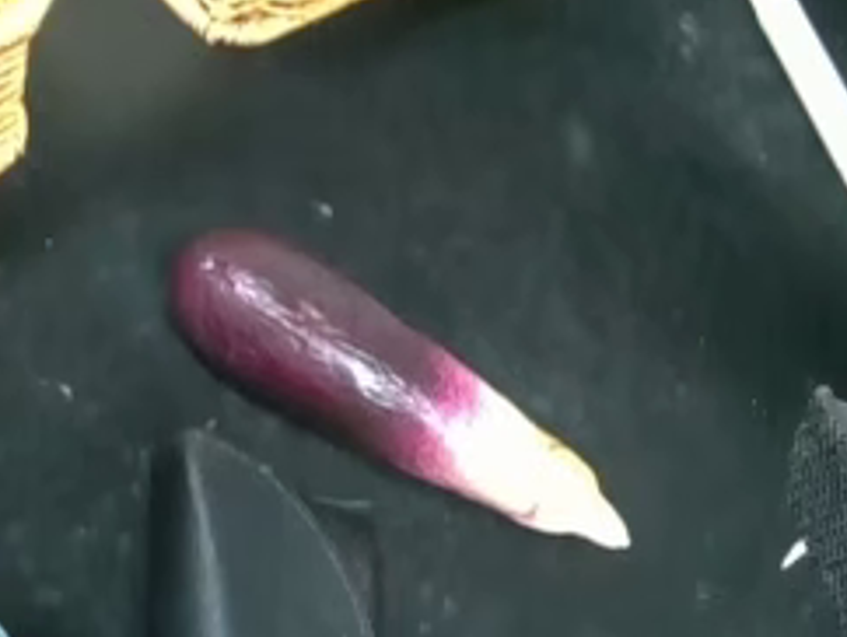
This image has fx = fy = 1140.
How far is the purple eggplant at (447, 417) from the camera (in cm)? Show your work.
Physical size: about 16.3 cm
Edges: (176, 267), (613, 510)
Size in pixels = sqrt((613 - 176)^2 + (510 - 267)^2) = 500 px
Distance from the camera = focal length * physical size / size in pixels = 1140 * 16.3 / 500 = 37.2 cm
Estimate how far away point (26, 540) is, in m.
0.328
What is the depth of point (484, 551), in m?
0.369
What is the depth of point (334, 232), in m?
0.406
